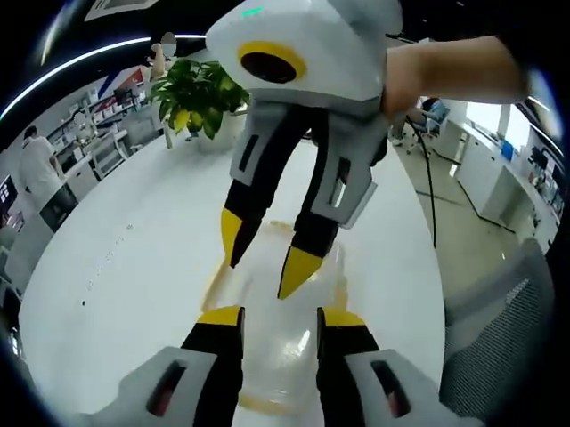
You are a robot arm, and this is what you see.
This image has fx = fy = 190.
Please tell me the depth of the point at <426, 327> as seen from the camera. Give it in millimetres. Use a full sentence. The point at <426, 327> has a depth from the camera of 161 mm.
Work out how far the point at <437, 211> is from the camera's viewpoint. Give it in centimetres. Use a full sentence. The point at <437, 211> is at a depth of 149.1 cm.
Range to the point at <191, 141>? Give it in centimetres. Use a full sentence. In camera coordinates, the point at <191, 141> has a depth of 66.5 cm.
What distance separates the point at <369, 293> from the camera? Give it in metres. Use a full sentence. The point at <369, 293> appears at a camera distance of 0.213 m.
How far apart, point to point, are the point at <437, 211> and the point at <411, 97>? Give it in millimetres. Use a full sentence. The direct distance between the point at <437, 211> and the point at <411, 97> works out to 2112 mm.
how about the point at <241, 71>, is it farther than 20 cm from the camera nope
